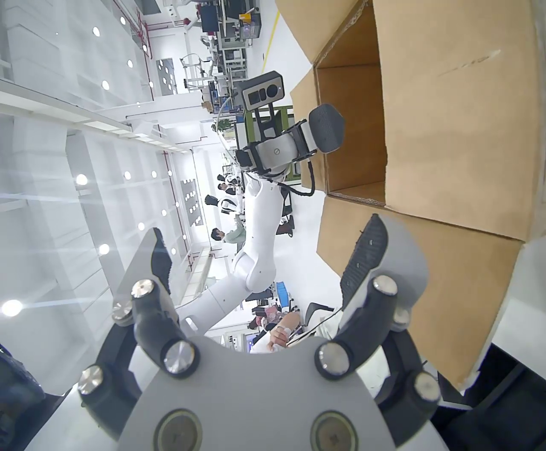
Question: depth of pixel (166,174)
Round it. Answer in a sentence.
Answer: The depth of pixel (166,174) is 694 centimetres.

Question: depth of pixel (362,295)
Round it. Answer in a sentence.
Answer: The depth of pixel (362,295) is 7 centimetres.

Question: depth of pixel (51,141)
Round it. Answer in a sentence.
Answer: The depth of pixel (51,141) is 340 centimetres.

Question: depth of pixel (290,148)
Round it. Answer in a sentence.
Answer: The depth of pixel (290,148) is 30 centimetres.

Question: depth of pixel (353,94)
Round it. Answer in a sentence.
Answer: The depth of pixel (353,94) is 36 centimetres.

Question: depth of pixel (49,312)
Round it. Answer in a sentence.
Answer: The depth of pixel (49,312) is 304 centimetres.

